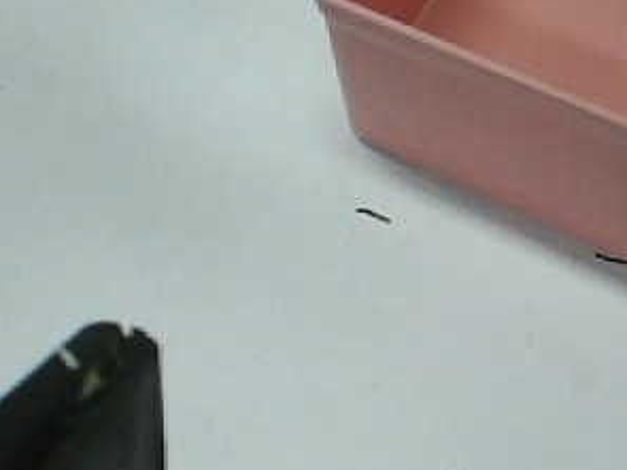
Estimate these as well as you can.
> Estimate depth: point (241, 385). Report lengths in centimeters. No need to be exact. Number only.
41
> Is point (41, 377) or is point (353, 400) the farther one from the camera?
point (353, 400)
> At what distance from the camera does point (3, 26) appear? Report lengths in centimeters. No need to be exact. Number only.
49
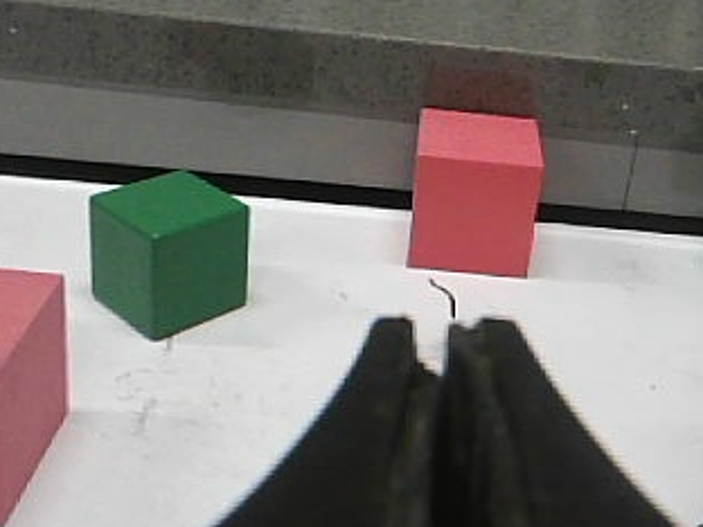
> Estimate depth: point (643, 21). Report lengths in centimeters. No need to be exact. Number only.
61
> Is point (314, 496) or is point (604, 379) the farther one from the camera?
point (604, 379)
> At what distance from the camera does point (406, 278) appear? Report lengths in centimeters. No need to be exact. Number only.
53
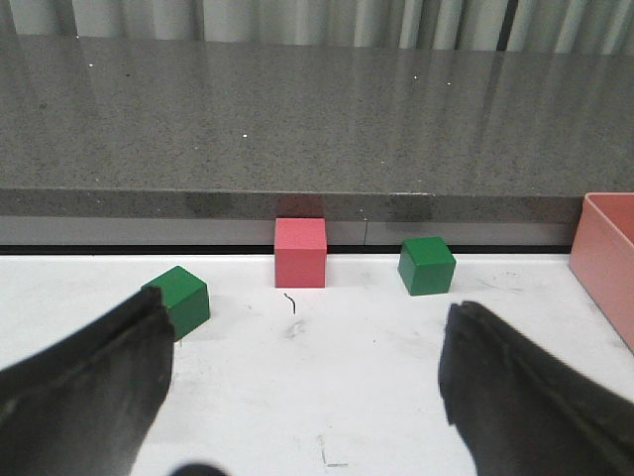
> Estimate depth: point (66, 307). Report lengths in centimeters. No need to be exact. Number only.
54
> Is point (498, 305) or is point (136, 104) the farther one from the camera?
point (136, 104)
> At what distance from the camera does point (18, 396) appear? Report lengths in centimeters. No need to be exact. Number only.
6
